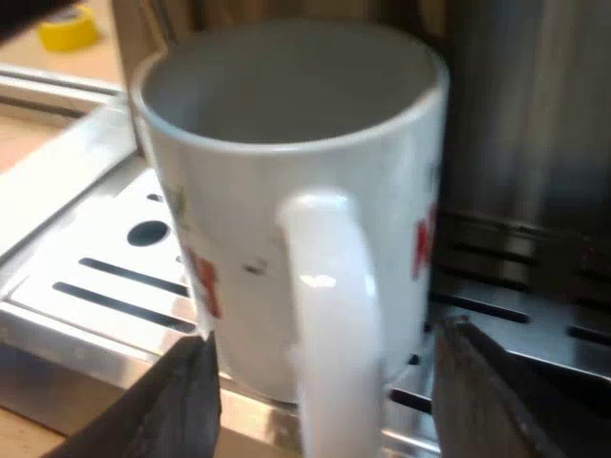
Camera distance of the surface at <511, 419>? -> 8.9 cm
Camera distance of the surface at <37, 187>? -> 29.9 cm
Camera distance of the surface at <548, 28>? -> 19.1 cm
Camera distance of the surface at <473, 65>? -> 21.0 cm
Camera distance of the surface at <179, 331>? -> 21.5 cm
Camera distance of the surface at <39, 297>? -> 23.1 cm
